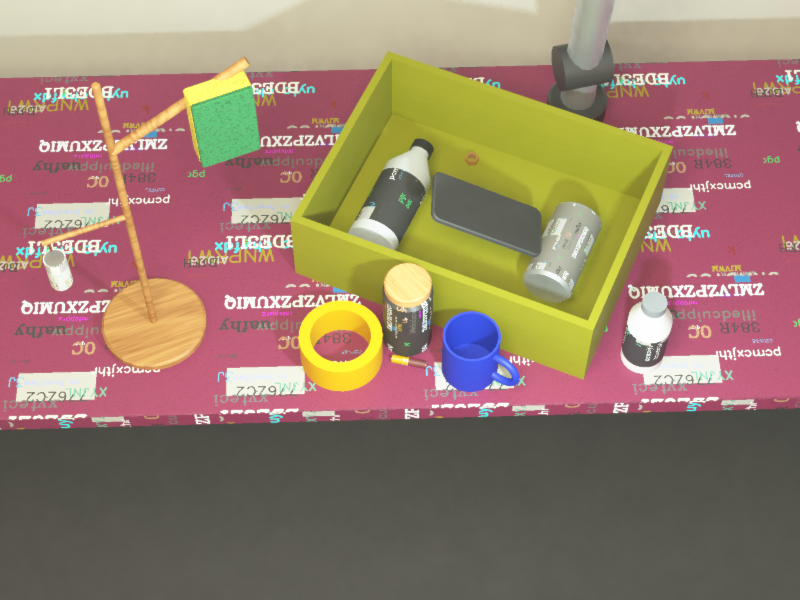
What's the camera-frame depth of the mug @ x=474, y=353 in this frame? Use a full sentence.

In this image, the depth of the mug @ x=474, y=353 is roughly 2.05 meters.

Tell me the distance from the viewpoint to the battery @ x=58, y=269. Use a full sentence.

The battery @ x=58, y=269 lies at roughly 1.86 meters from the camera.

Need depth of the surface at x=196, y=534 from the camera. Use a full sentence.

In this image, the depth of the surface at x=196, y=534 is roughly 2.85 meters.

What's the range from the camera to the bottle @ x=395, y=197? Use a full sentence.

Measured from the camera, the bottle @ x=395, y=197 is 2.10 meters away.

